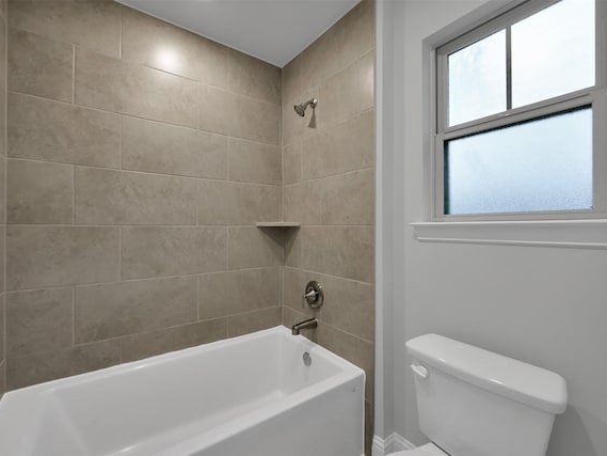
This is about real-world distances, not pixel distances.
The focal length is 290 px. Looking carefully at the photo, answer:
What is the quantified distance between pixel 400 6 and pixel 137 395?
95.1 inches

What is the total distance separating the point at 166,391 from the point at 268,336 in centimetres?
67

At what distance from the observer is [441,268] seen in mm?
1325

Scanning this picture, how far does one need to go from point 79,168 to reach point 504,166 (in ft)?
6.42

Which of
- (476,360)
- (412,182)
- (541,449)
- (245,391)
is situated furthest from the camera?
(245,391)

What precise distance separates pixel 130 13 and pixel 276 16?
794 mm

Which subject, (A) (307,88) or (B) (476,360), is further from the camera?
(A) (307,88)

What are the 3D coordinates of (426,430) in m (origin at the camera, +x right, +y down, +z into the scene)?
(0.49, 0.81, 1.16)

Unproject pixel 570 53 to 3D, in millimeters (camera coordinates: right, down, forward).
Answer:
(951, -622, 1064)

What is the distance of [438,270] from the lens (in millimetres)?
1333

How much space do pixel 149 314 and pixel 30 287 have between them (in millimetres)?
543

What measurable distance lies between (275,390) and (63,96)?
2035mm

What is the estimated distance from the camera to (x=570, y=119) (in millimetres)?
1058

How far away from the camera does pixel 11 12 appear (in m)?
1.23

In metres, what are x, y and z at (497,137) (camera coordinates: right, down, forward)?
(0.82, -0.39, 1.25)

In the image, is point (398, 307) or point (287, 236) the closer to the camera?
point (398, 307)

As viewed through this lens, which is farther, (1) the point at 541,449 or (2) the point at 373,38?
(2) the point at 373,38

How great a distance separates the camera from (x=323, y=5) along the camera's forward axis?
1561 millimetres

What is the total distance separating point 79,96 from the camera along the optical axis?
1374mm

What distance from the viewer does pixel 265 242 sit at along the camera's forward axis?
6.60 ft

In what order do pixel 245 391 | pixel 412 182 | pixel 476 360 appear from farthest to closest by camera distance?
pixel 245 391
pixel 412 182
pixel 476 360

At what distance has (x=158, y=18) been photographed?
1.60 meters

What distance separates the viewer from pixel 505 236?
1.12m
